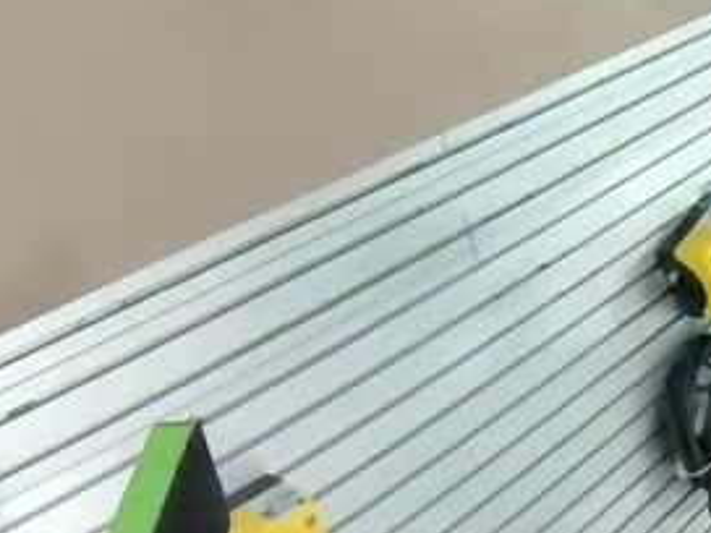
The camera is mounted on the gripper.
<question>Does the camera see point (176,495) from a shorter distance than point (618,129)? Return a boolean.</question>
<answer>true</answer>
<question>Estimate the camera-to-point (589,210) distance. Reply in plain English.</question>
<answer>It's 78.5 cm away.</answer>
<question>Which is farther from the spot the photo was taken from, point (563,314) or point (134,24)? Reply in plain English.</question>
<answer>Point (563,314) is the more distant one.</answer>
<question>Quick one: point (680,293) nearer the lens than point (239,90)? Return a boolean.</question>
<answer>false</answer>
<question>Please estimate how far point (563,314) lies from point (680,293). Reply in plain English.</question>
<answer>About 15.9 cm.</answer>
